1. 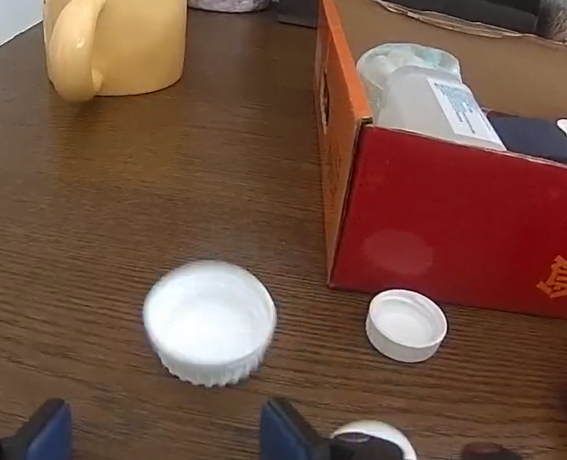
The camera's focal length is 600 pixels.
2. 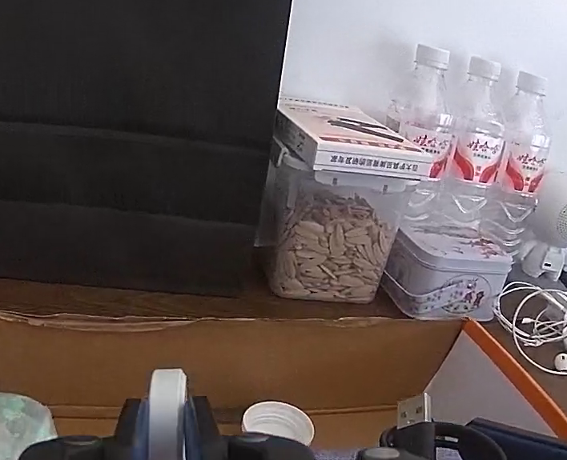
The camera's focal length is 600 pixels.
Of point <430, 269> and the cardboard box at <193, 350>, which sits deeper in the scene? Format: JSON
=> {"estimate": "point <430, 269>"}
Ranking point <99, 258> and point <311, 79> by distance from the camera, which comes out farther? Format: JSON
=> {"estimate": "point <311, 79>"}
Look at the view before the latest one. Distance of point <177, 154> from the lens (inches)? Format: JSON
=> {"estimate_in": 12.4}
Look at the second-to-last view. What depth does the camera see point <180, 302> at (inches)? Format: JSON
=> {"estimate_in": 7.3}
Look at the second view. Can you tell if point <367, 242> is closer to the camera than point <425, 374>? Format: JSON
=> {"estimate": false}
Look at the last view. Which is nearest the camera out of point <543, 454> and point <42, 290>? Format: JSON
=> {"estimate": "point <543, 454>"}
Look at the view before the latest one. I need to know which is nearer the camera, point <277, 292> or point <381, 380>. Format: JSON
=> {"estimate": "point <381, 380>"}
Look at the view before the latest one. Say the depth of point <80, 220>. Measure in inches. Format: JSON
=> {"estimate_in": 10.0}
